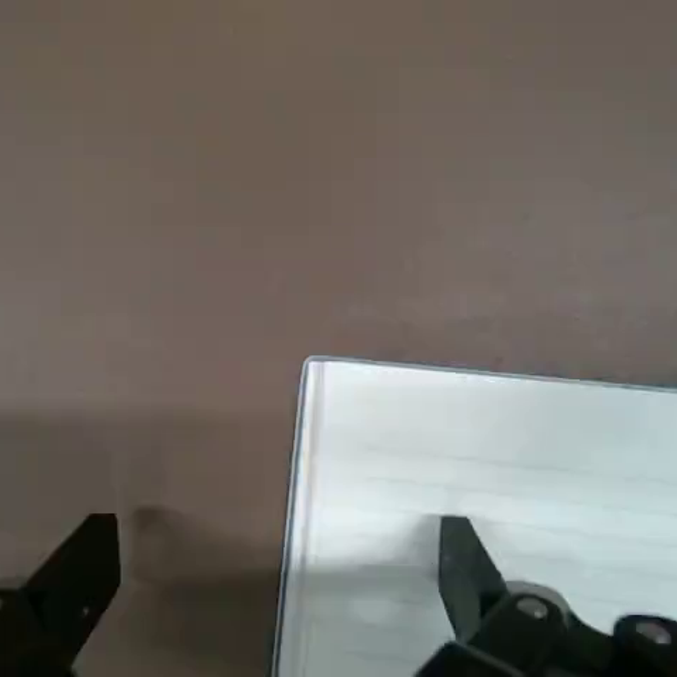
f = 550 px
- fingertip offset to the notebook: Right by 88 mm, up by 12 mm and back by 7 mm
